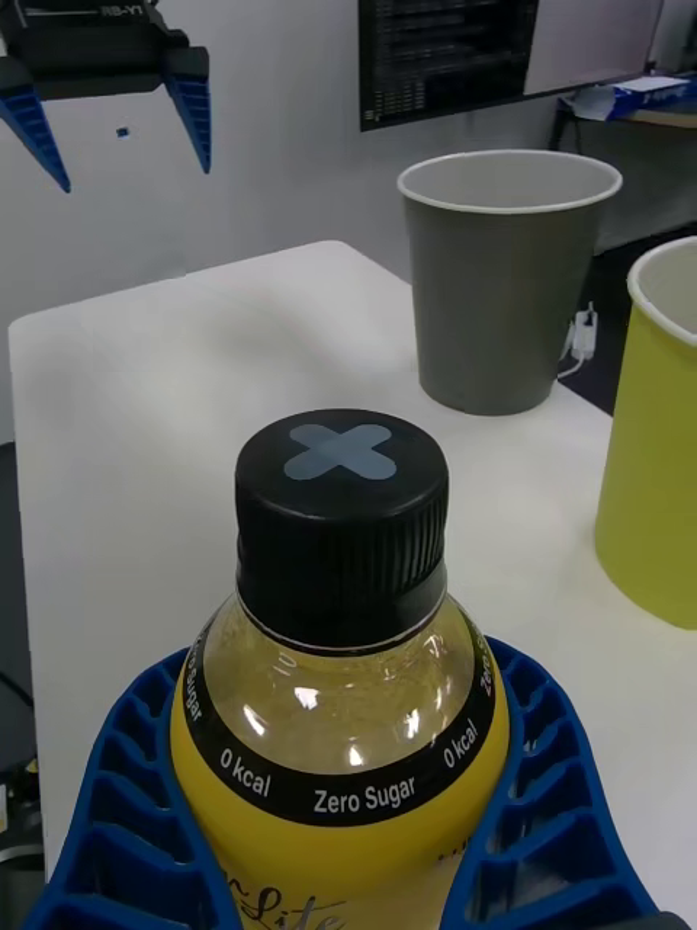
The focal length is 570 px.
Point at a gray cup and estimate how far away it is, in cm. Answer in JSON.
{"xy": [507, 276], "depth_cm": 51.3}
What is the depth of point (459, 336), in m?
0.578
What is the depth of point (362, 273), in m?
0.961
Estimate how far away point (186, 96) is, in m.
0.452
